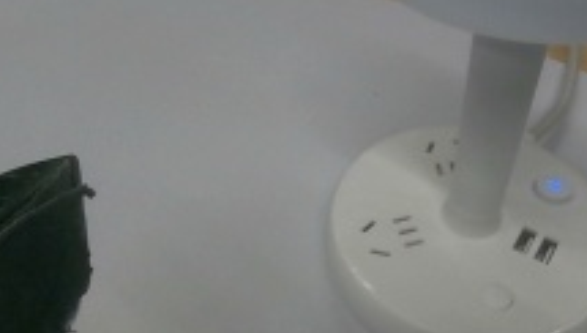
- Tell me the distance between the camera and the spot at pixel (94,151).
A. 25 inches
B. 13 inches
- B.
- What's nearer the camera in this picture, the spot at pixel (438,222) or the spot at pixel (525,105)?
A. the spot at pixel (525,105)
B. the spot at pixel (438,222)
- A.
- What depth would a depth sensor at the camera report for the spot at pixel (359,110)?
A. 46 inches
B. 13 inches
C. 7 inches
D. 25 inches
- B.
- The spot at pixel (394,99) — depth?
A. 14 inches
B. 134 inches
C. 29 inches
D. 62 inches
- A.
